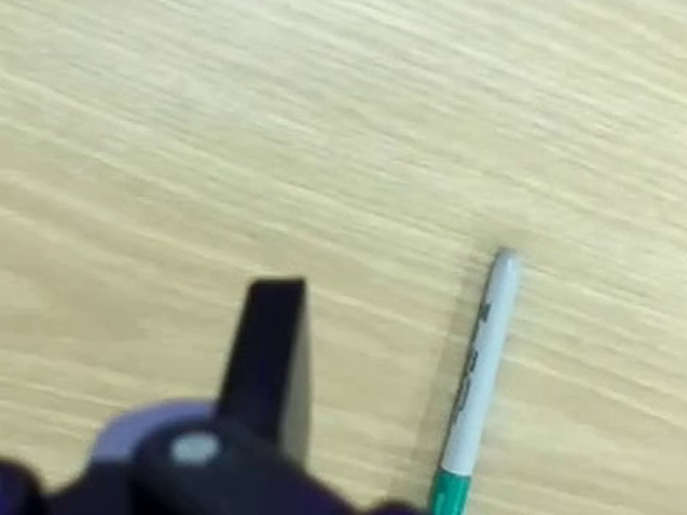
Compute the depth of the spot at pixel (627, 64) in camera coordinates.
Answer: Close to 47.6 centimeters.
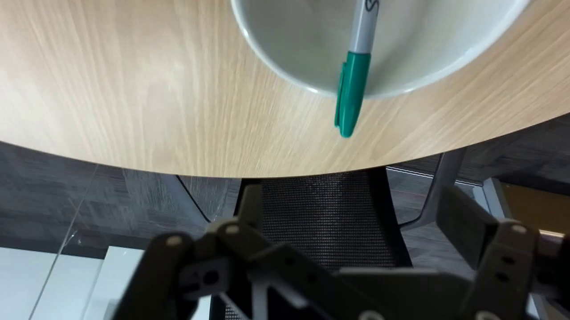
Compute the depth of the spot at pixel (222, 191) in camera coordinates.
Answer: Close to 211.9 centimeters.
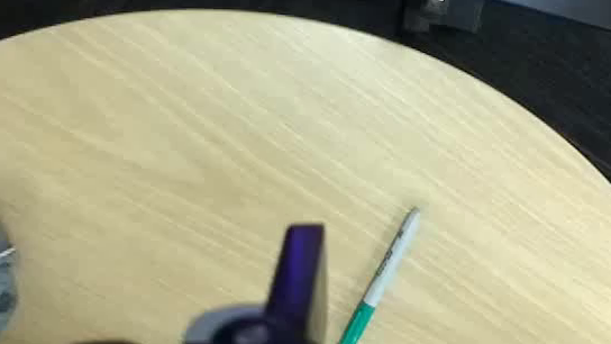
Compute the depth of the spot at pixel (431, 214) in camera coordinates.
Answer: Close to 66.8 centimeters.
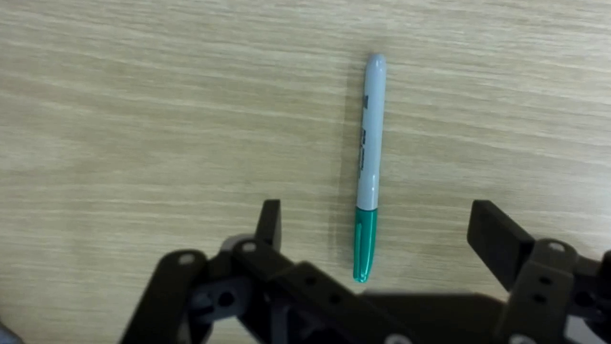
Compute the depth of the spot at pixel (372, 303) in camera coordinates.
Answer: Close to 8.4 centimeters.
